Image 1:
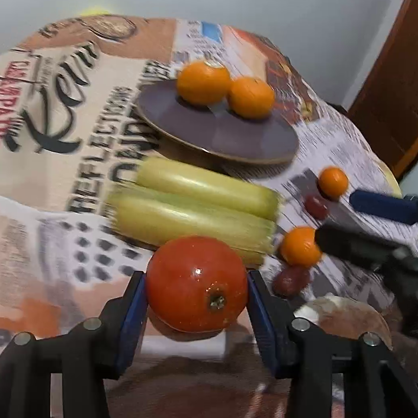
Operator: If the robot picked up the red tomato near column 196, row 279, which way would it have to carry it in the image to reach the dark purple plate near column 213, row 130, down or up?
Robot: up
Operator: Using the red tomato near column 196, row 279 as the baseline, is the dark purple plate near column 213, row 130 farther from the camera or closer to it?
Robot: farther
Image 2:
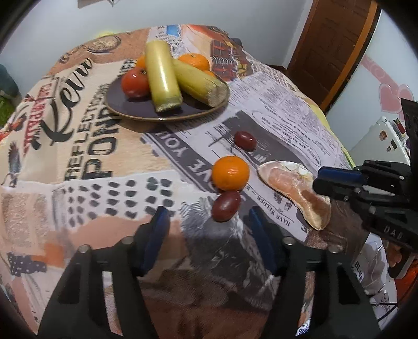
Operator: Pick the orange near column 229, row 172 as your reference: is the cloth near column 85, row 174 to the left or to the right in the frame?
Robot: left
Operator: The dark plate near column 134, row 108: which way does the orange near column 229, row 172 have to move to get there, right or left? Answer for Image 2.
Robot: left
